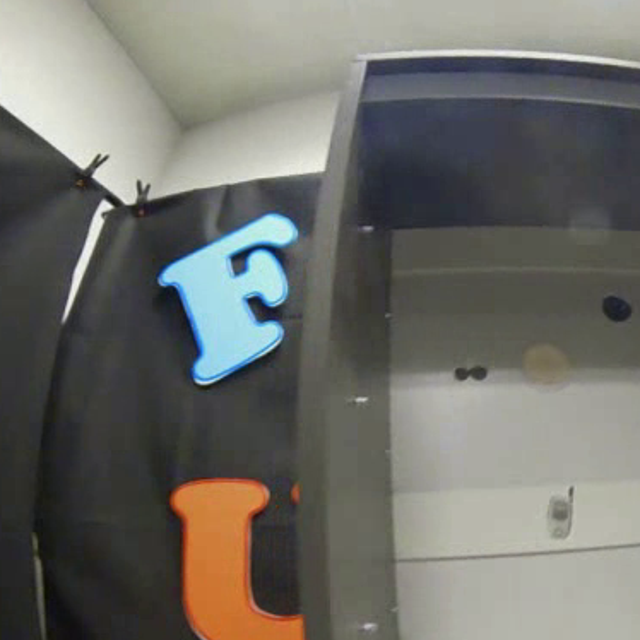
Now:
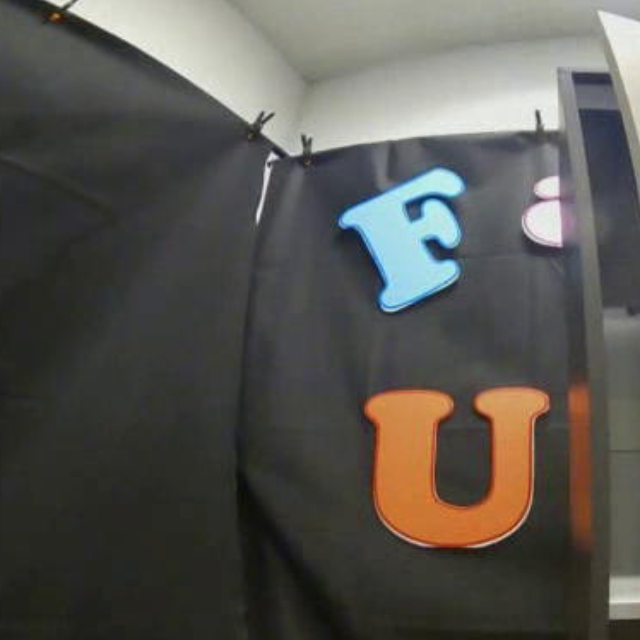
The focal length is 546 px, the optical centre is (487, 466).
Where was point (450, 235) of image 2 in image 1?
[276, 291]
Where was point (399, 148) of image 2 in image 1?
[235, 192]
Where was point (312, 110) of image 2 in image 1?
[179, 156]
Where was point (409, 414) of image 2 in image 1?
[222, 507]
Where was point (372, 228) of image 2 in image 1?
[192, 285]
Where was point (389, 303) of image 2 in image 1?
[203, 375]
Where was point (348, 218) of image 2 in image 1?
[169, 274]
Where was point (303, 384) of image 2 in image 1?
[108, 467]
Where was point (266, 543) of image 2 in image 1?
out of view
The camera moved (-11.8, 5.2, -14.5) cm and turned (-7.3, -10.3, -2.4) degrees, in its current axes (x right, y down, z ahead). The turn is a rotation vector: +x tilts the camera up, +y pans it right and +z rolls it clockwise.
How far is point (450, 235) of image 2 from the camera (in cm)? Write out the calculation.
In image 1: (276, 291)
Lens distortion: too large to triangulate
Estimated depth: about 95.2 cm
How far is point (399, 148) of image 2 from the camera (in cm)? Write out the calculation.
In image 1: (235, 192)
Lens distortion: too large to triangulate
Estimated depth: about 100.0 cm
